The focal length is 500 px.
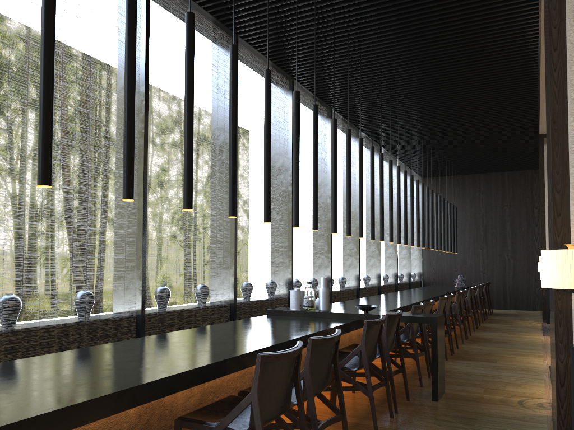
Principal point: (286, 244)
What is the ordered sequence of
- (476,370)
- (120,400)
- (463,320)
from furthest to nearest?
(463,320)
(476,370)
(120,400)

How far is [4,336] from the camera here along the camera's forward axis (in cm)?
330

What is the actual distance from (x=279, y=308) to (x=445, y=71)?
4.16 meters

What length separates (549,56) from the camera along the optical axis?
3103mm

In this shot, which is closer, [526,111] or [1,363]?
[1,363]

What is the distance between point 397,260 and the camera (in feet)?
40.7

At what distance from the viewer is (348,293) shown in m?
9.37

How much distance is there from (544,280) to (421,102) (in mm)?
6102

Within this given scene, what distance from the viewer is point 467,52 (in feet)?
20.8

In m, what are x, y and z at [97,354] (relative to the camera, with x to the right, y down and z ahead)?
(-1.13, 0.65, 2.95)

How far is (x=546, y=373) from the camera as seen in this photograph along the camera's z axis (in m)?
5.69

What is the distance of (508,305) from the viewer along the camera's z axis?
1400 cm

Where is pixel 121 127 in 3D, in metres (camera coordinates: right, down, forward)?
(-1.43, -1.00, 4.27)

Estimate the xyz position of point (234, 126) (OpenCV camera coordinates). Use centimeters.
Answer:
(-38, -85, 359)

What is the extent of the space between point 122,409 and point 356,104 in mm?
7250

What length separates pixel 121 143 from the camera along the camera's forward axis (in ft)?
14.9

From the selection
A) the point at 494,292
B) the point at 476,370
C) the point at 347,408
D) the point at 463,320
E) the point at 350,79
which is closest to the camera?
the point at 347,408

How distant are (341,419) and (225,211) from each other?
3.13 m

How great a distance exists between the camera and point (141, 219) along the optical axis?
441 centimetres

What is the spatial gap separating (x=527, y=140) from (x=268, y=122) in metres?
8.57

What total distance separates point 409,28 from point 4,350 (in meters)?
5.12

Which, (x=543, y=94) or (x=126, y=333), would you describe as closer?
(x=126, y=333)

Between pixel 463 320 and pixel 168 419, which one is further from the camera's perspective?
pixel 463 320
